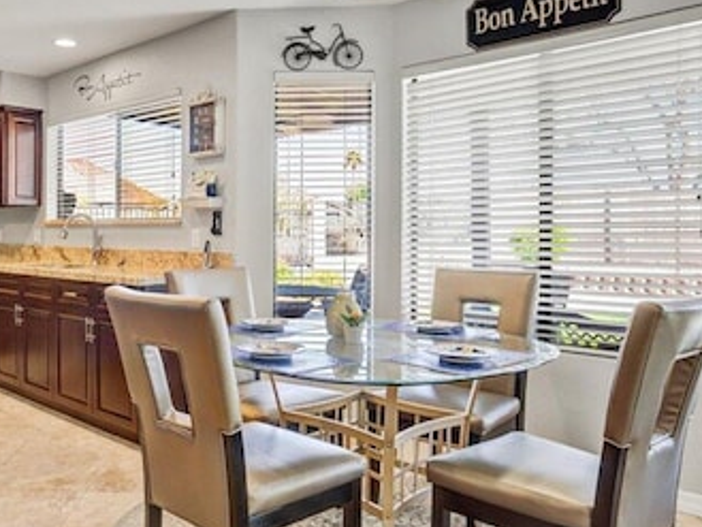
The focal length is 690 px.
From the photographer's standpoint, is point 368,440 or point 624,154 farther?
point 624,154

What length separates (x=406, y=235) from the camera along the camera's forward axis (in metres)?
4.02

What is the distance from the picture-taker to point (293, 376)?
6.31 ft

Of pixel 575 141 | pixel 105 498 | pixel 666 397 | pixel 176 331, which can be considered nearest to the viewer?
pixel 176 331

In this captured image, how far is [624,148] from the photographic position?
11.0 ft

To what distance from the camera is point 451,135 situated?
3.87 meters

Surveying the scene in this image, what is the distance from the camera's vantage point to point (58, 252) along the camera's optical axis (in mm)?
5304

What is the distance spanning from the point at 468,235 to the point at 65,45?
3.06 m

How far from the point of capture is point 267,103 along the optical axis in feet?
13.2

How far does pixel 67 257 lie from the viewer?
5.22m

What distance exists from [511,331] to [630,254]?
29.8 inches

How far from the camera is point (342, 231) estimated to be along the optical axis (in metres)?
4.04

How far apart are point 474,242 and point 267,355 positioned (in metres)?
1.92

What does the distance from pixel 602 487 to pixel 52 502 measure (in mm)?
2209

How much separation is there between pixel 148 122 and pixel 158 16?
0.81 meters

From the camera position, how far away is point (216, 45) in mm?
4123

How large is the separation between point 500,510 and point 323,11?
299cm

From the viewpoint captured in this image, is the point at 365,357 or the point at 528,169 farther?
the point at 528,169

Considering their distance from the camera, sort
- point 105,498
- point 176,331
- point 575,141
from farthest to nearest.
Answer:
point 575,141 > point 105,498 > point 176,331

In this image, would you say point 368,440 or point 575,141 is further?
point 575,141

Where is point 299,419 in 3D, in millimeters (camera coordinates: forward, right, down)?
(2606, -201, 584)

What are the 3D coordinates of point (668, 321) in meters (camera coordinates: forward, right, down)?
(1.79, 0.74, 0.14)

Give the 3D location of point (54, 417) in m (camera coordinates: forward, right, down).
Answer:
(4.12, -1.86, 0.97)
